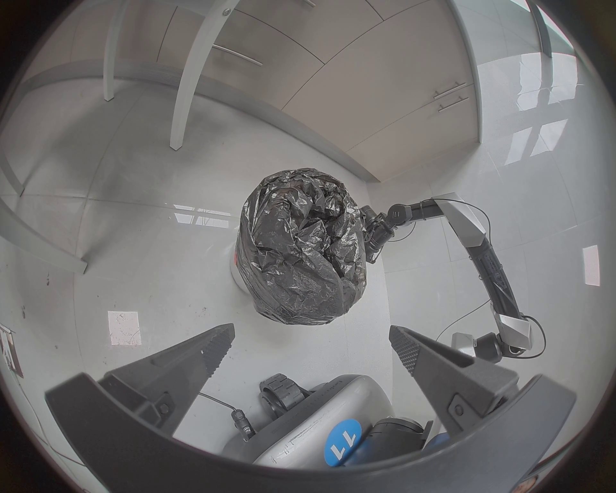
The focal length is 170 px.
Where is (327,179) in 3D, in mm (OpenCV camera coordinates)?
(38, -136, 322)

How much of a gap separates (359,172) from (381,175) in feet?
0.467

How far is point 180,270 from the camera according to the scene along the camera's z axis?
30.8 centimetres

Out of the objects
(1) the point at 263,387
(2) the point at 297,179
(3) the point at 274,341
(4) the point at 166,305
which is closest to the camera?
(2) the point at 297,179

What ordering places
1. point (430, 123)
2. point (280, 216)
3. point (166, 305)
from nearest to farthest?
point (280, 216), point (166, 305), point (430, 123)

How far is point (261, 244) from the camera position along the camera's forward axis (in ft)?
0.622

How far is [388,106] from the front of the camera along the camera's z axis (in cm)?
47.9

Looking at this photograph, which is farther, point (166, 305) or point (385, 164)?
point (385, 164)

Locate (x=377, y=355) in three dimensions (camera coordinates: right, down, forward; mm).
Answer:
(363, 573, 743)

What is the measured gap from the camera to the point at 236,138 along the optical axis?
1.559 ft

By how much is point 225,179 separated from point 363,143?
63.6cm

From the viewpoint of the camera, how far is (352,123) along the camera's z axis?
57.2 cm

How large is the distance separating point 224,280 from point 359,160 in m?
0.845

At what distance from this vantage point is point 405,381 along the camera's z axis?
74.0 centimetres

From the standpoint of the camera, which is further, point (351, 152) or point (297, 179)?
point (351, 152)

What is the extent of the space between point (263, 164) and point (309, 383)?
751 mm

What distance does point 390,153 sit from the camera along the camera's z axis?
0.748 metres

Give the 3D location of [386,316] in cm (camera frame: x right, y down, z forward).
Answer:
(46.1, 41.9, 88.9)

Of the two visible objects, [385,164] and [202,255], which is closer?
[202,255]

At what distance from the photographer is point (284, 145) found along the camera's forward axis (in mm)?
629

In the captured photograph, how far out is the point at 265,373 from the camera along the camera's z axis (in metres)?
0.371

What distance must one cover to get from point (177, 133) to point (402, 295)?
46.97 inches

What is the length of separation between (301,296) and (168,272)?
12.00 inches
